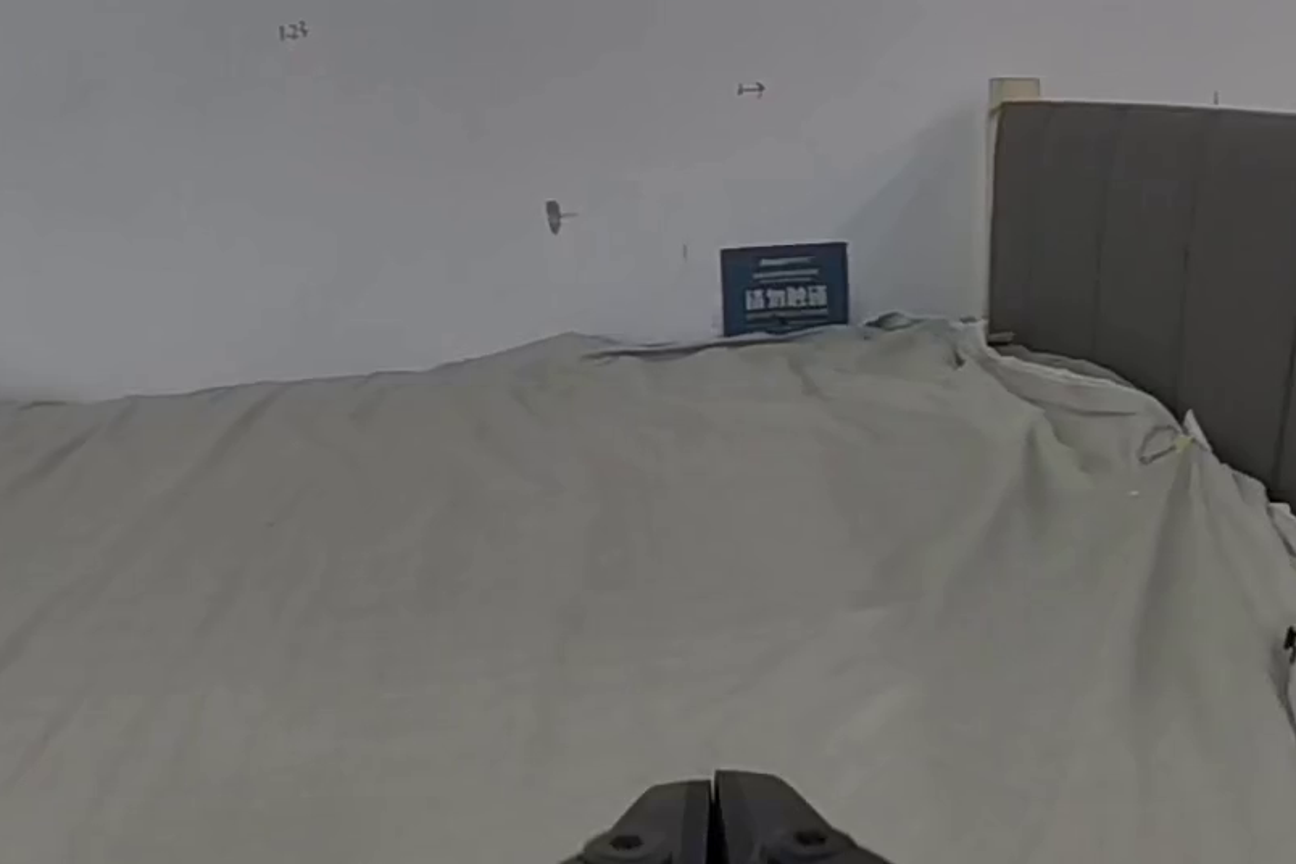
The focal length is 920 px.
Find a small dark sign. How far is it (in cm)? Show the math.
Location: (787, 287)
Edge pixels: (722, 292), (848, 286)
Size in pixels = √((848 − 722)² + (292 − 286)²) = 126 px
True size ≈ 17.7 cm
Depth = focal length × true size ÷ size in pixels = 920 × 17.7 ÷ 126 = 129.2 cm
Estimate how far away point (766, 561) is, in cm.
61.0
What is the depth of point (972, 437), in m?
0.770
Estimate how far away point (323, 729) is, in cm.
45.2
